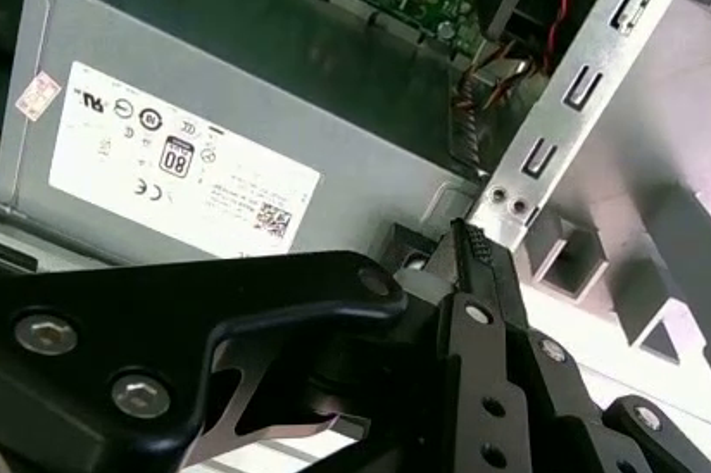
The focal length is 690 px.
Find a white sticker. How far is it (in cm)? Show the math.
Pixel: (137, 157)
Endpoints: (60, 121), (295, 227)
Apparent size = sqrt((295 - 60)^2 + (227 - 121)^2) = 258 px
Real size ≈ 7.6 cm
Depth = focal length * real size / apparent size = 690 * 7.6 / 258 = 20.3 cm
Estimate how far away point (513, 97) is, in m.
0.262
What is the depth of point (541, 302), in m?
0.415
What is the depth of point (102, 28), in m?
0.190
